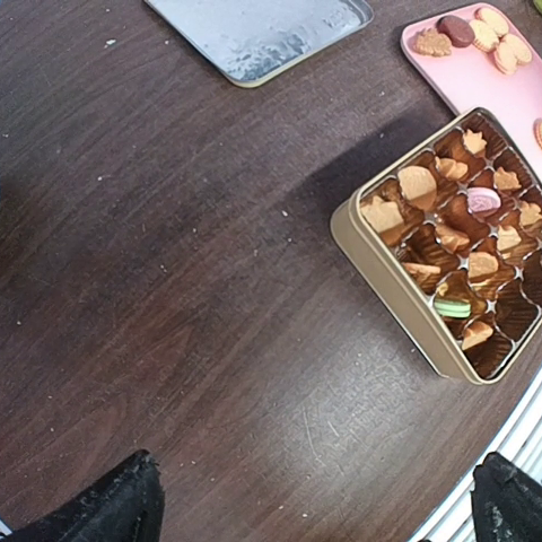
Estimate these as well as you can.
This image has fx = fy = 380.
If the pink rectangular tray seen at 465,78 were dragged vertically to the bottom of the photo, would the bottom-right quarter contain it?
yes
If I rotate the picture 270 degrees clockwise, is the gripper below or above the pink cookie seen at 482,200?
below
